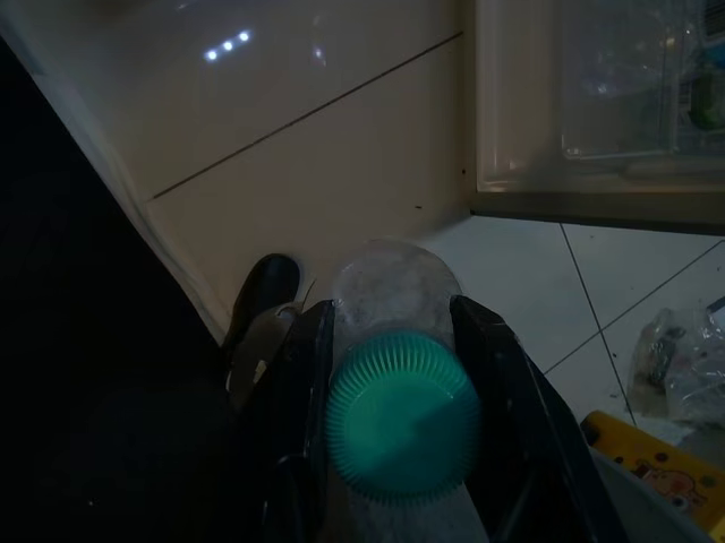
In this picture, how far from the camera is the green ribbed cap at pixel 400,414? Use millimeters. 76 mm
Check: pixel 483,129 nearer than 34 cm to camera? no
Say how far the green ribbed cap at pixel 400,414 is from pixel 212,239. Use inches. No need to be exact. 24 in
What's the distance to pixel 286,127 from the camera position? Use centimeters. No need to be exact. 65 cm
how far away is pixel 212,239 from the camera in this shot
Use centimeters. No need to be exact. 64 cm
